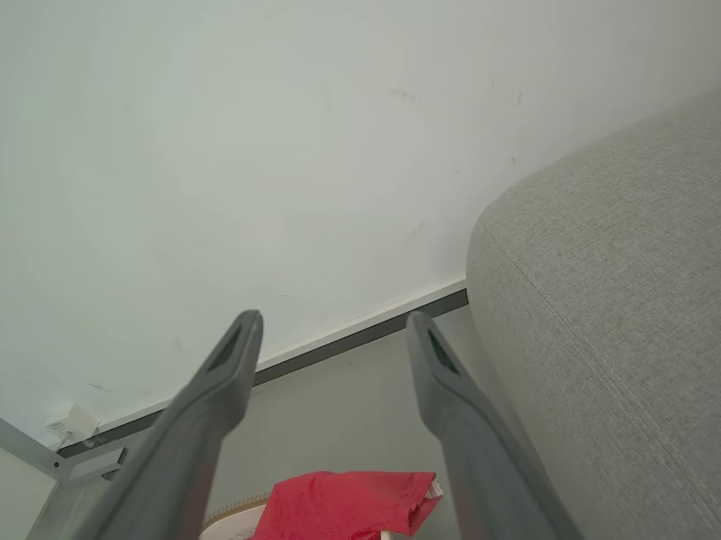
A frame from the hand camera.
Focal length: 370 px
From the camera's point of view, which is nearer: the surface at 657,293 or the surface at 512,330? surface at 657,293
If you measured straight from the surface at 78,429 to the surface at 565,259 with a ruler, what would you get? Report lengths in m. Number only. 1.114
Tell me if the surface at 78,429 is beyond 2 metres from the camera. no
